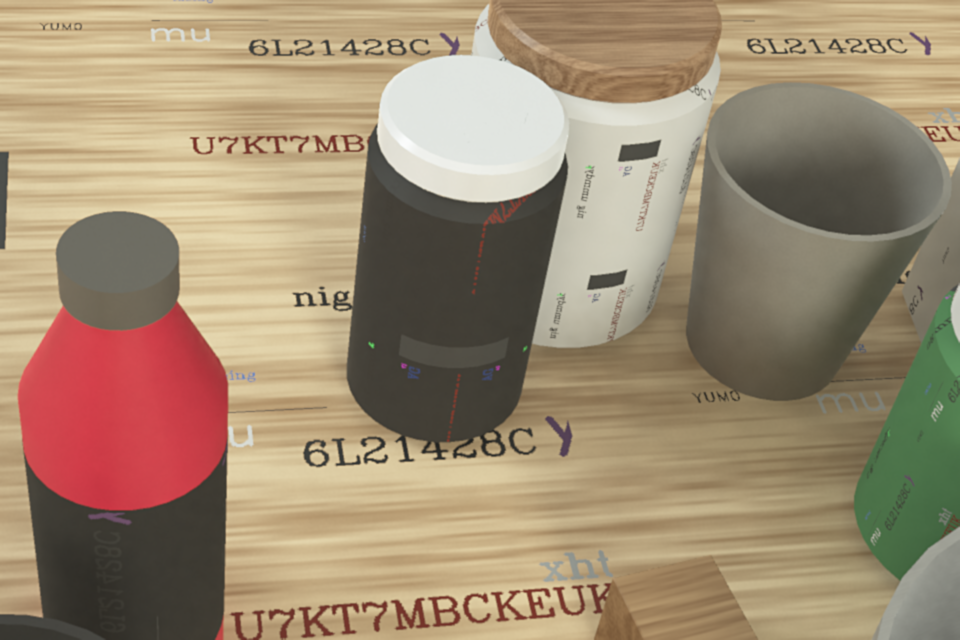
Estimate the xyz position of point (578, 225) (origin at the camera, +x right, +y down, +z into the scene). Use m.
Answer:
(0.036, -0.034, 0.576)

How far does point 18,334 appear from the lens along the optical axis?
597 mm

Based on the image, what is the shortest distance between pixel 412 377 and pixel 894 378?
208mm

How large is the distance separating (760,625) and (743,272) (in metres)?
0.126

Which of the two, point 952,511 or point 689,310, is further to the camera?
point 689,310

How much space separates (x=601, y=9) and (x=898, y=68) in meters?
0.295

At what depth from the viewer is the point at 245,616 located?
1.713ft

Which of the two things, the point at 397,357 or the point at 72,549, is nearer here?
the point at 72,549

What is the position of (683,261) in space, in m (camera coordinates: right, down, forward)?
(0.086, -0.025, 0.674)

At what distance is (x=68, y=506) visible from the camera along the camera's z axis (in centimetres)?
42.5

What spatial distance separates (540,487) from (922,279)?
196 mm

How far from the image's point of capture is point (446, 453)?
22.93 inches

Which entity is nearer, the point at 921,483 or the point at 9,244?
the point at 921,483

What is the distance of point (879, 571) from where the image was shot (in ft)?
1.866

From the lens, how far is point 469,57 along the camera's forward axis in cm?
53.2

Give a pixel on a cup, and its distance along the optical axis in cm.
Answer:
(786,273), 56.4 cm

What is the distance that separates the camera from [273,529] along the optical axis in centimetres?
54.8

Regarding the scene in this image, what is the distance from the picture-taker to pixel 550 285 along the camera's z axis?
1.959 ft

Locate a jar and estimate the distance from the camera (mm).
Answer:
(616, 144), 550 mm
